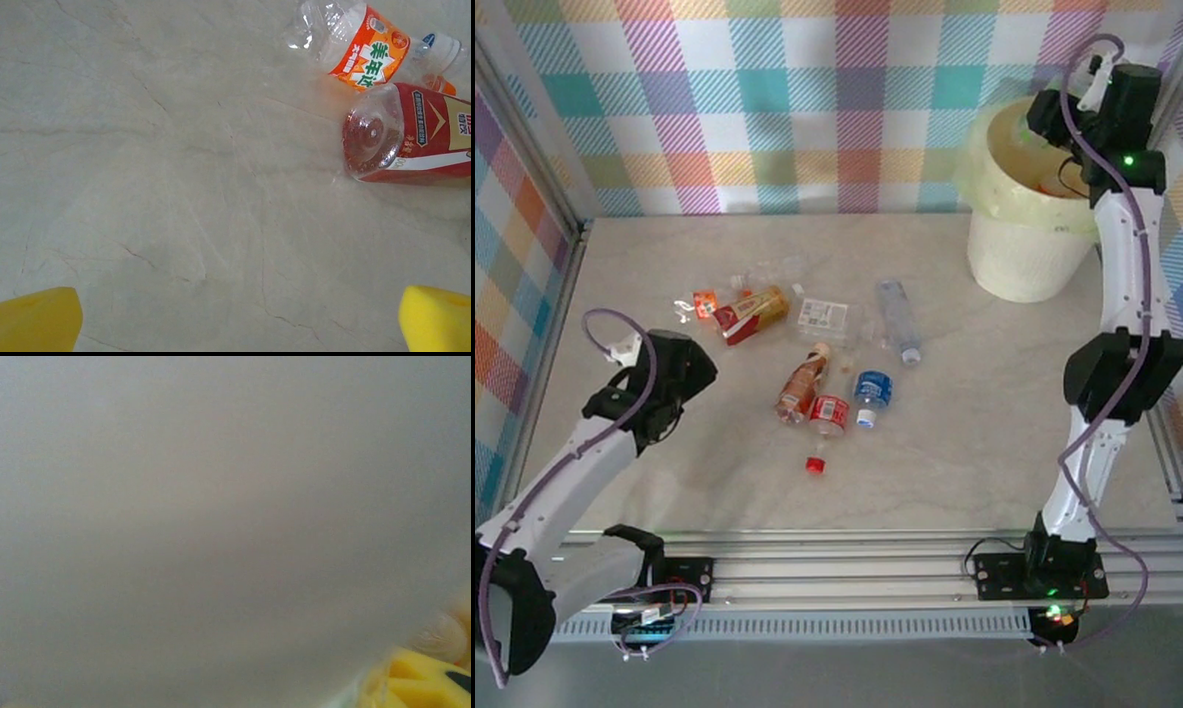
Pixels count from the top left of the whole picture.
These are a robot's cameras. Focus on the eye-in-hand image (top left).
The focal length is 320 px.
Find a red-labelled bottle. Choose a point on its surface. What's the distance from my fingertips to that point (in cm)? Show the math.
Where the fingertips would meet: pixel (239, 304), depth ≈ 9.3 cm
Red-labelled bottle: pixel (424, 146), depth ≈ 19.9 cm
Forward = object depth − fingertip depth = 19.9 − 9.3 = 10.6 cm
Right of the fingertips ≈ 11.7 cm
Down from the fingertips ≈ -5.9 cm
Total distance = √(forward² + right² + down²) = √(10.6² + 11.7² + (-5.9)²) = 16.9 cm
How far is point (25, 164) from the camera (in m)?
0.196
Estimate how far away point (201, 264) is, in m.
0.210
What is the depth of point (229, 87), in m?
0.247
